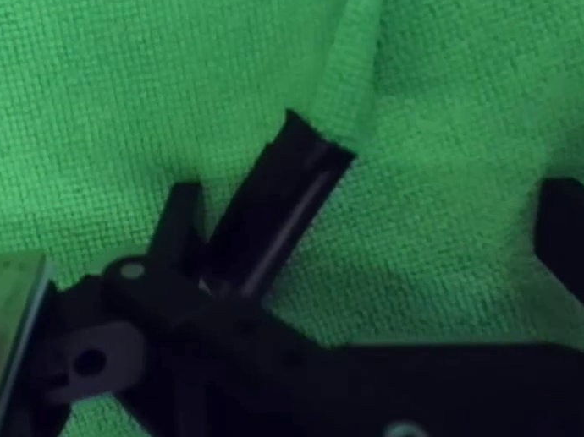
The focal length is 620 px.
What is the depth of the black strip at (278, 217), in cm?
13.3
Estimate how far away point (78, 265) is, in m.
0.15
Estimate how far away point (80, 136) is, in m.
0.15
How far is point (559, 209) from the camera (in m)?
0.14
